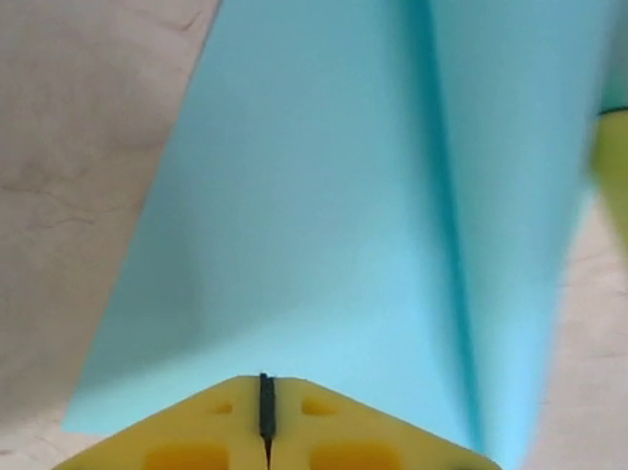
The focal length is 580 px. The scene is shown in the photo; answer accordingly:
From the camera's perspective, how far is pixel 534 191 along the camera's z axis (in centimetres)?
13.0

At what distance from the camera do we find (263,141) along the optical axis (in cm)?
9.6

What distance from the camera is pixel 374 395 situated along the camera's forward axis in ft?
0.428

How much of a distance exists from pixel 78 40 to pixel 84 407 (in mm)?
62

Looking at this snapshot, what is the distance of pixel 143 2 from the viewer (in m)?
0.079

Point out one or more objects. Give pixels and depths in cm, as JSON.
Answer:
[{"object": "paper", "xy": [390, 162], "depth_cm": 10.9}]

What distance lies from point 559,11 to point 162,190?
85mm

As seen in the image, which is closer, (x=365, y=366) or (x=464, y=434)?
(x=365, y=366)

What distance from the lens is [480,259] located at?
0.425ft

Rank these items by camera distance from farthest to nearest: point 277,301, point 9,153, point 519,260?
point 519,260, point 277,301, point 9,153

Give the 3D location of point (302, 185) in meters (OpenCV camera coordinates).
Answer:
(-0.002, -0.009, 0.102)

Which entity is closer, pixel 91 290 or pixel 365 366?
pixel 91 290

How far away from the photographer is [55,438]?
9.9cm

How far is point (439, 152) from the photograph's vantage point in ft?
0.375

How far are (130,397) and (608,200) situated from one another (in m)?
0.103

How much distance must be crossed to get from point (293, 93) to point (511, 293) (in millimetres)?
74

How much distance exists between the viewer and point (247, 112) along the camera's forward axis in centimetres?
9.2

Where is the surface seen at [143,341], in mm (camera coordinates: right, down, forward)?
(-30, 18, 100)
